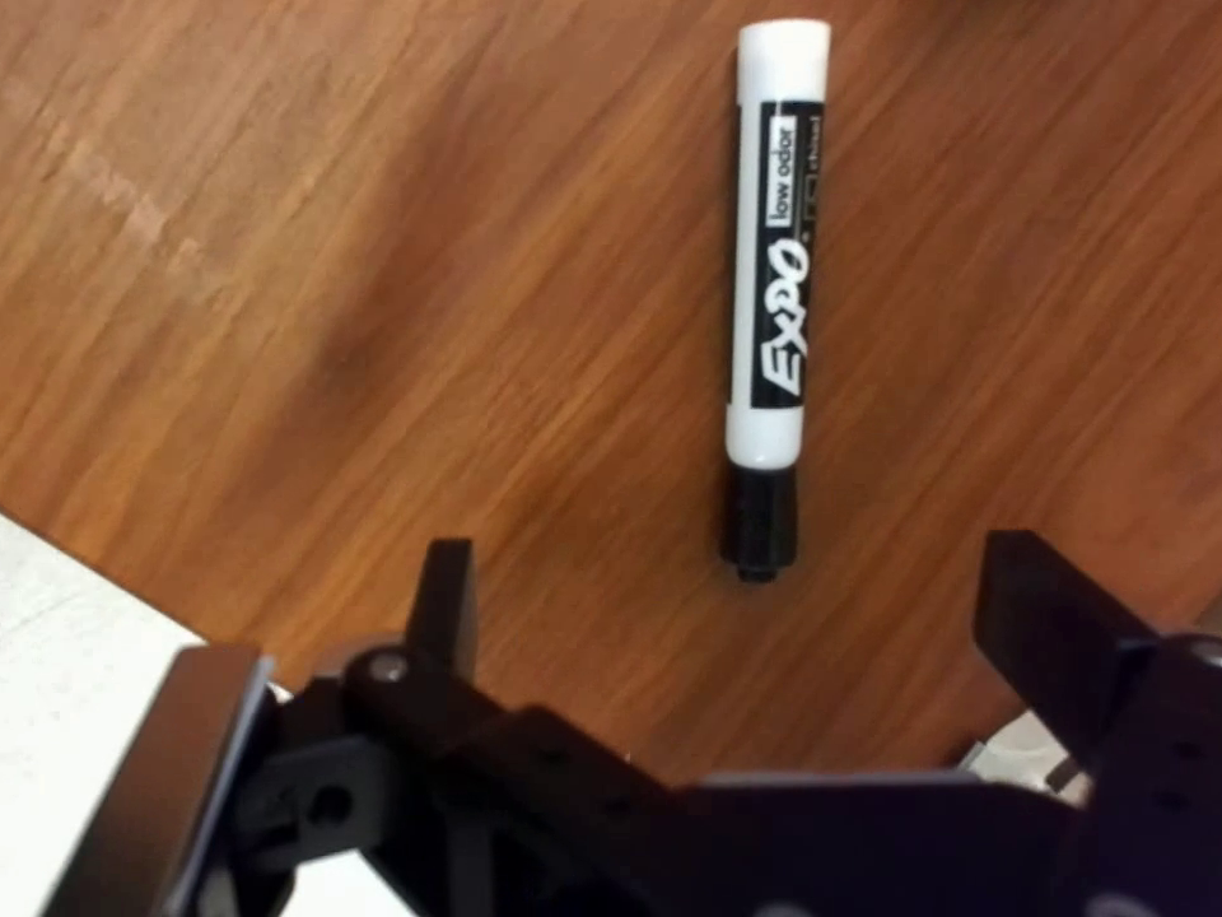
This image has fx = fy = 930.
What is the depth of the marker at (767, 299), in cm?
19.6
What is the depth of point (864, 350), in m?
0.213
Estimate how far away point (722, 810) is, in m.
0.085
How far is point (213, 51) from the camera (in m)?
0.192
